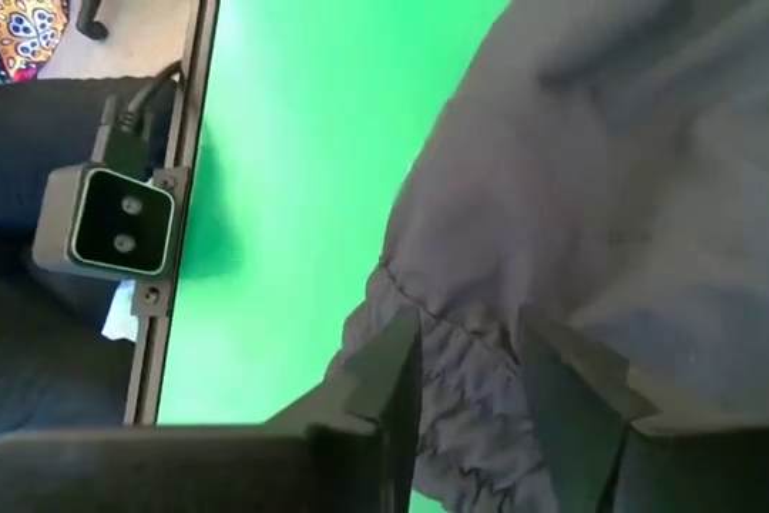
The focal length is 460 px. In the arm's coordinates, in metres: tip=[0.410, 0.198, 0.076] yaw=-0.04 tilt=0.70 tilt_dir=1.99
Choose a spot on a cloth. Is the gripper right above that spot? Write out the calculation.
Cloth: at (638, 194)
Going straight down, the gripper lands at: (516, 349)
Offset right in the image ~ 0.049 m
Offset up in the image ~ 0.058 m
Image right, in the arm's axes = (cos(yaw), sin(yaw)) = (cos(-0.04), sin(-0.04)) = (0.999, -0.040)
Image up, in the arm's axes = (-sin(yaw), cos(yaw)) = (0.040, 0.999)
Move = offset right * image right + offset up * image up = 0.049 * (0.999, -0.040) + 0.058 * (0.040, 0.999) = (0.051, 0.056) m
New position = tip + move = (0.410, 0.198) + (0.051, 0.056) = (0.461, 0.254) m
Distance to move = sqrt(0.051**2 + 0.056**2) = 0.076 m
Lined up (within 0.02 m)? 0.076 >= 0.02, so no
